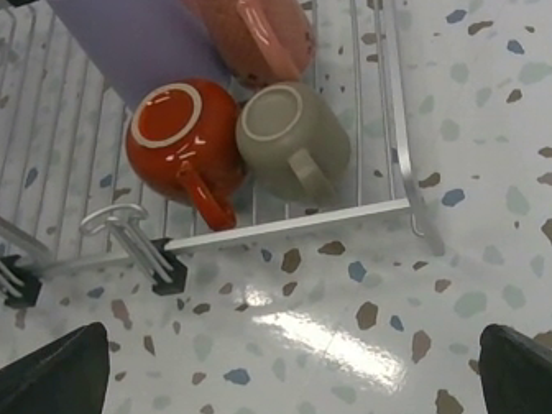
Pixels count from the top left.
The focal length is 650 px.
Operator: Give the horizontal direction the orange-red cup at <181, 147> has to move in to be centred in the image.
[A] left
[B] right
Robot: B
Operator: Up or down in the image: which way must the dish rack at <43, 199> move to reach the lavender tumbler?
[A] down
[B] up
Robot: B
Operator: The spot occupied by the lavender tumbler at <138, 32> is where the orange-red cup at <181, 147> needs to end up; what move in the camera's left/right, up/down and forward/back directions gets it there?
[A] right: 3 cm, then up: 8 cm, then forward: 1 cm
[B] left: 3 cm, then up: 8 cm, then forward: 1 cm
[C] right: 3 cm, then down: 8 cm, then forward: 1 cm
[D] left: 3 cm, then down: 8 cm, then forward: 1 cm
Robot: B
Operator: With respect to the dish rack at <43, 199>, where is the beige cup at <294, 145> in depth from the camera: closer or farther?
[A] farther
[B] closer
Robot: B
Operator: To bring the beige cup at <294, 145> to the dish rack at <43, 199>, is the motion to the right or to the left in the image?
[A] left
[B] right
Robot: A
